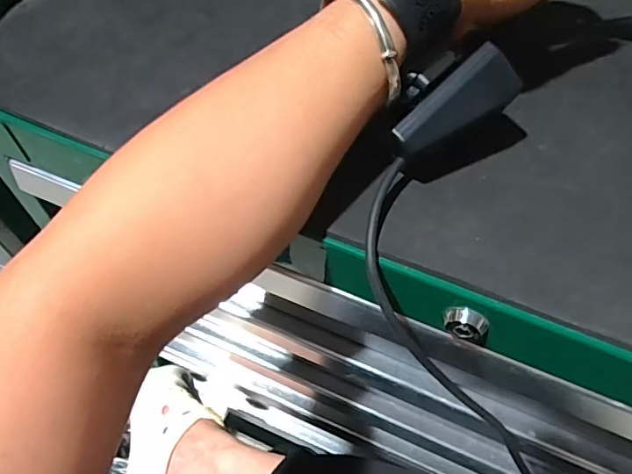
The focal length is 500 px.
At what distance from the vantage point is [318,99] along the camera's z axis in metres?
0.212

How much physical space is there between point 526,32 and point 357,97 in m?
0.197

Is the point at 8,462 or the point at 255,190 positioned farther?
the point at 255,190

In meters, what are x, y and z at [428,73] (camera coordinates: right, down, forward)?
(0.054, -0.079, 0.239)

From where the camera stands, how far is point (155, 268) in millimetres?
191

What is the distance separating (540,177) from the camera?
0.270m

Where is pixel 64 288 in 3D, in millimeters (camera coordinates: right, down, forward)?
(-92, 19, 182)

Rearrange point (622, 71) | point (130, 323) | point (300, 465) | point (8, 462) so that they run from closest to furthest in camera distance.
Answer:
point (8, 462) → point (130, 323) → point (622, 71) → point (300, 465)

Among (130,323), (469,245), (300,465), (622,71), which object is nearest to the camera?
(130,323)

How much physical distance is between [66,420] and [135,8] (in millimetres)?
270

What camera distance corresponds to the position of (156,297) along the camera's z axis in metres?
0.196

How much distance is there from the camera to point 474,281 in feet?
0.760

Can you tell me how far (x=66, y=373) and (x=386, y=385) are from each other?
0.249m

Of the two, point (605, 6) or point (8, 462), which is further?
point (605, 6)

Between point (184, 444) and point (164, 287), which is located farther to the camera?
point (184, 444)

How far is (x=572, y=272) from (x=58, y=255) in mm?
224

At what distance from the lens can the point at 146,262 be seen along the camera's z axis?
0.189 metres

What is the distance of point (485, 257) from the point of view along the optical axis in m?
0.238

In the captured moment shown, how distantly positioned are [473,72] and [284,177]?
109 millimetres

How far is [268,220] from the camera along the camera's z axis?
0.209 meters

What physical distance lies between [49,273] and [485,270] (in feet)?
0.607

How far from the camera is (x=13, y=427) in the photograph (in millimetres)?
162

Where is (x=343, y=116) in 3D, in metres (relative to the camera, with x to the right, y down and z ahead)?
(0.012, -0.053, 0.219)
